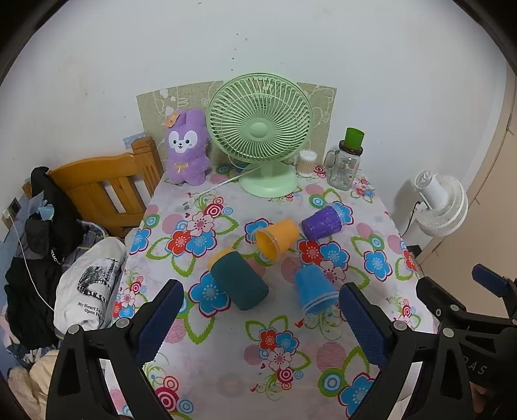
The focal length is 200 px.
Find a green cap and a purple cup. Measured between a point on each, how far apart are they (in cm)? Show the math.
Green cap: at (354, 138), depth ≈ 46.4 cm
Purple cup: at (321, 224), depth ≈ 41.8 cm
Gap in the image plane ≈ 26.6 cm
Depth gap = 46.4 - 41.8 = 4.6 cm
Straight-line distance = √(gap in the image plane² + depth gap²) = √(26.6² + 4.6²) = 27.0 cm
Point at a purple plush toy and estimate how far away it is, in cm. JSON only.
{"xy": [187, 149], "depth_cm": 50.5}
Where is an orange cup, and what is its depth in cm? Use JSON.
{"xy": [278, 238], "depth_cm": 37.4}
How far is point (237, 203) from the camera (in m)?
0.532
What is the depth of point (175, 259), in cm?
41.3
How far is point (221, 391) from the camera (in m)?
0.241
